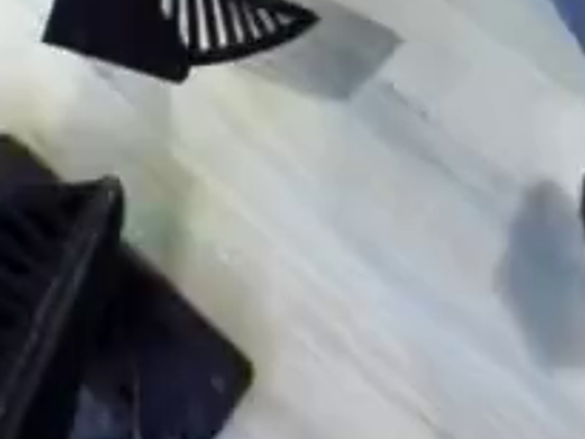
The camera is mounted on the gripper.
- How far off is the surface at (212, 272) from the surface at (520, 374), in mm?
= 161
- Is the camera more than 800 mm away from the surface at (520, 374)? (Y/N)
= N
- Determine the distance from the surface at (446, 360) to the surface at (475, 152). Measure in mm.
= 94
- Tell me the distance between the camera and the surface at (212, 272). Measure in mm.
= 529
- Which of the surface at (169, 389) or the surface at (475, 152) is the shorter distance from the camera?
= surface at (475, 152)
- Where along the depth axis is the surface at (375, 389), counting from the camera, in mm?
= 491
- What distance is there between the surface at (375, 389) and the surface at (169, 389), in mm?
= 107
